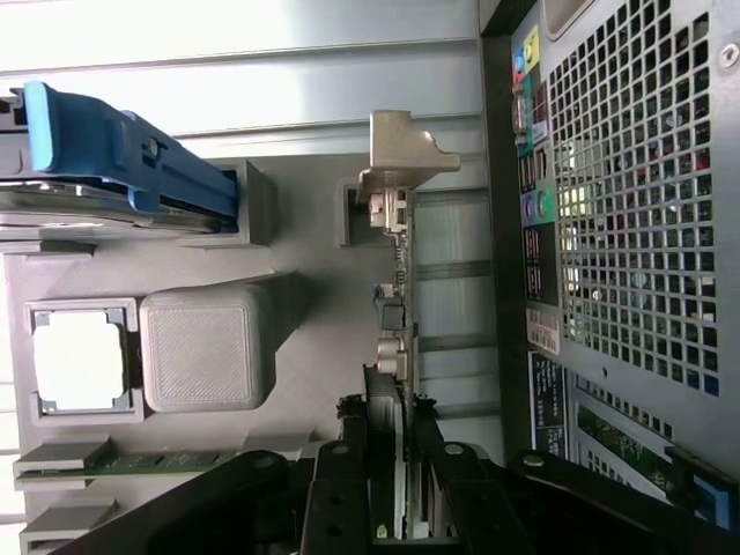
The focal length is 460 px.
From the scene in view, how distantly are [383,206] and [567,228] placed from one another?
0.08 meters

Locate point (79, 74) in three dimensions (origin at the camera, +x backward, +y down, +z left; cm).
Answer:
(-24.2, -11.2, 15.6)

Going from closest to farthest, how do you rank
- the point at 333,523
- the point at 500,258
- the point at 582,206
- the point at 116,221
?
the point at 333,523, the point at 116,221, the point at 582,206, the point at 500,258

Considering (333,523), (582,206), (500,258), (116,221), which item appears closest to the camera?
(333,523)

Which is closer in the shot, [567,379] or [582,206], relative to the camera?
[582,206]

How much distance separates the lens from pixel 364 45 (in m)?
0.24

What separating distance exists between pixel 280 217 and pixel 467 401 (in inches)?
5.68

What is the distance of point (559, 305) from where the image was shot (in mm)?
198

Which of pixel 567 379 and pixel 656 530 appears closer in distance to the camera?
pixel 656 530

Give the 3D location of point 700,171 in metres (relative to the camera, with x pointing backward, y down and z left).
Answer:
(-0.110, -0.027, -0.081)

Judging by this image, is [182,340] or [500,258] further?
[500,258]

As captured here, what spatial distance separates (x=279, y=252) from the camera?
9.59 inches

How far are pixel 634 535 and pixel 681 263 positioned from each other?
7.3 centimetres

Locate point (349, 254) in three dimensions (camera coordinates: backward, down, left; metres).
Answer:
(-0.244, -0.015, 0.010)

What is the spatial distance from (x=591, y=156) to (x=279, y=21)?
0.580 ft

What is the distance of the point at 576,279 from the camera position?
0.593 ft

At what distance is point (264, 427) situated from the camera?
0.811ft

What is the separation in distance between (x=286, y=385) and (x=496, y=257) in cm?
13.1

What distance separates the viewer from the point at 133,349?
0.24m

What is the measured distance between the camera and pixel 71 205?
0.11 metres

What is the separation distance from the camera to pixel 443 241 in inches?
9.77

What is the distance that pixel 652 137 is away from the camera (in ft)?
0.42
